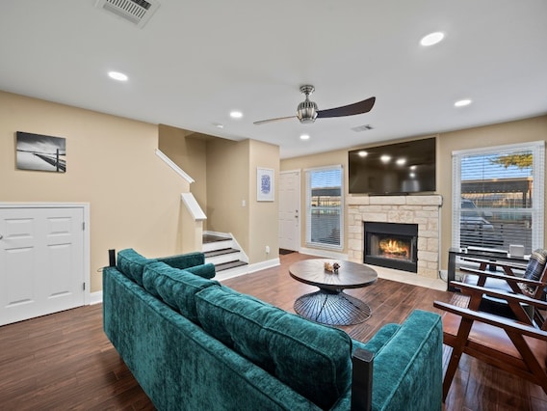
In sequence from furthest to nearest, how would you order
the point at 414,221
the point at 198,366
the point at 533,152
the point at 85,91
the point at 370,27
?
the point at 414,221 > the point at 533,152 > the point at 85,91 > the point at 370,27 > the point at 198,366

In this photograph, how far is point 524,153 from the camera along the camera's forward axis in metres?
3.65

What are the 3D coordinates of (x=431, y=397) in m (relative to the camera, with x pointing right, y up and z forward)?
(0.75, -0.91, 1.19)

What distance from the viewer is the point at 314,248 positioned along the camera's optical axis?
21.1 ft

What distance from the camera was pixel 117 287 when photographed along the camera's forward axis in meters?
1.99

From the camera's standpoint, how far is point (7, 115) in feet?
9.39

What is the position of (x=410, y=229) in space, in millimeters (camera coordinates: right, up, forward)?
(2591, -447, 4752)

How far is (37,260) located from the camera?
9.93 ft

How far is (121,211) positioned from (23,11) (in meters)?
2.49

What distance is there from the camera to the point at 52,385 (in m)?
1.92

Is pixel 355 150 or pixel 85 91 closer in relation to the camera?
pixel 85 91

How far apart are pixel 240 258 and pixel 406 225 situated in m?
3.27

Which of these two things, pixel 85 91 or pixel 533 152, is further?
pixel 533 152

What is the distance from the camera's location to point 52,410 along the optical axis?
1688 millimetres

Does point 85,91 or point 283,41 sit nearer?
point 283,41

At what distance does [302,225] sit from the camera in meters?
6.70

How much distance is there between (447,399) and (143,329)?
213 cm

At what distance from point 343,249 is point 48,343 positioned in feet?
16.9

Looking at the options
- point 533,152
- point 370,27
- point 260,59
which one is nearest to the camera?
point 370,27

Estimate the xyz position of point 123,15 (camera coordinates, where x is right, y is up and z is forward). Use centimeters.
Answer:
(-101, 127, 171)

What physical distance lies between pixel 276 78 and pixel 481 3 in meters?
1.58

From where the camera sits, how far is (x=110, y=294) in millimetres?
2162

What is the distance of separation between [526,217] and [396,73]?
3.17 metres
